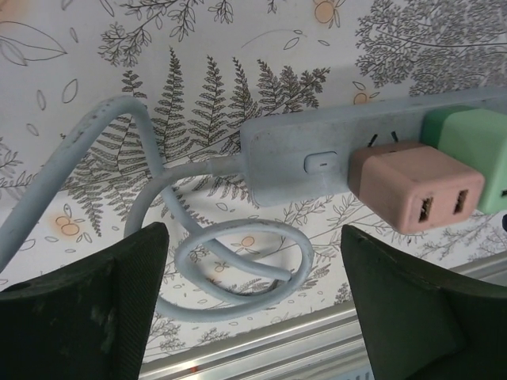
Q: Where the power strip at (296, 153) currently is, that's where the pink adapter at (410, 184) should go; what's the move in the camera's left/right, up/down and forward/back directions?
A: Left 4.4 cm, then up 1.6 cm, then forward 2.7 cm
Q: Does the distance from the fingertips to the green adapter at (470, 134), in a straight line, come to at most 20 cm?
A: Yes
